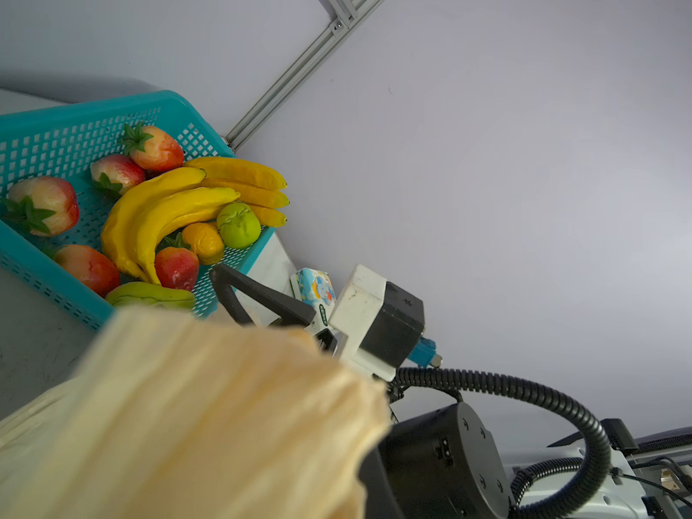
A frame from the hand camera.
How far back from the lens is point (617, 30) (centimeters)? Roughly 47cm from the viewpoint.
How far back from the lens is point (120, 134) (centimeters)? Roughly 41cm from the viewpoint.
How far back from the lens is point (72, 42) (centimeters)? Roughly 39cm from the viewpoint.
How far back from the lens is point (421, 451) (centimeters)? Roughly 18cm from the viewpoint.
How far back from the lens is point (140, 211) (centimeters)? Roughly 39cm from the viewpoint.
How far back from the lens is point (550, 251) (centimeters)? Roughly 58cm from the viewpoint.
